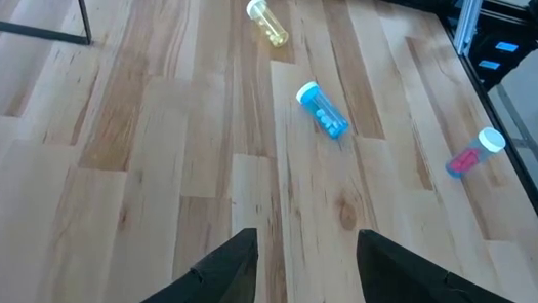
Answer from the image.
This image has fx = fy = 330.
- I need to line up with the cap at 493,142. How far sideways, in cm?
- 20.7cm to the right.
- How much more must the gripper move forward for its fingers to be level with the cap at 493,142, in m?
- About 0.241m.
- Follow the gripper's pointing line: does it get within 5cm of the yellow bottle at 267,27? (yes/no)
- No.
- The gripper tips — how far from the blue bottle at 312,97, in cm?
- About 27.8cm.
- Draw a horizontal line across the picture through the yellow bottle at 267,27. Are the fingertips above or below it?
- Below.
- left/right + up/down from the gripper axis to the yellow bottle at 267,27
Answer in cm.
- 3.0cm to the left and 10.3cm up.
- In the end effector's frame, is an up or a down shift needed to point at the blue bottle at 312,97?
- Up.
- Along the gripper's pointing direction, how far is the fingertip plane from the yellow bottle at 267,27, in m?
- About 0.363m.
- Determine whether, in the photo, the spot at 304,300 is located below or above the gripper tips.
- Below.
